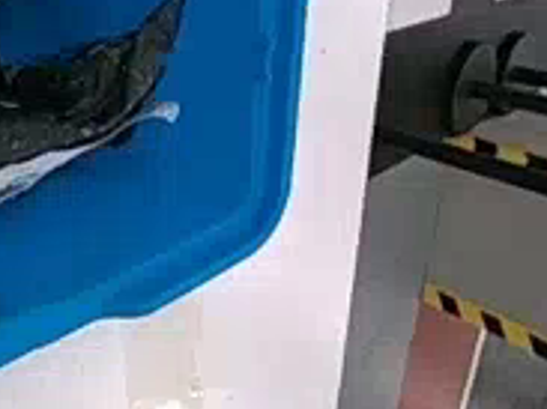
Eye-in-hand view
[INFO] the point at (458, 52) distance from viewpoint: 2.25 metres
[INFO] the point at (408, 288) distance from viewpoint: 2.61 metres
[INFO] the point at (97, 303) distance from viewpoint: 0.20 metres
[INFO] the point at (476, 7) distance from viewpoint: 2.23 metres
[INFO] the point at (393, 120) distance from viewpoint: 2.07 metres
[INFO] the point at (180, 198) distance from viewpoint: 0.24 metres
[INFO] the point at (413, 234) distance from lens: 2.45 metres
